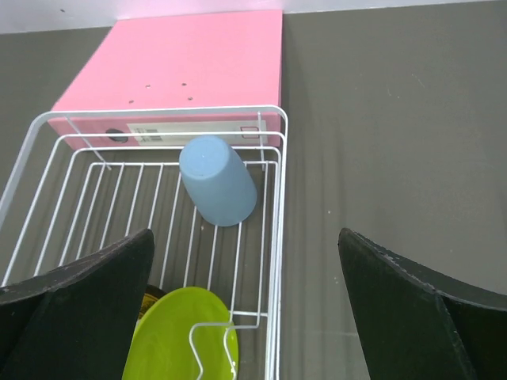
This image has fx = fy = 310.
Relative to the rack seen at (71, 202), is the camera's pointing error a rightward one? Return JSON.
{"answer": "yes"}
Is it true that the part of the rack seen at (71, 202) is anywhere but the left half of the image? Return JSON.
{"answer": "no"}
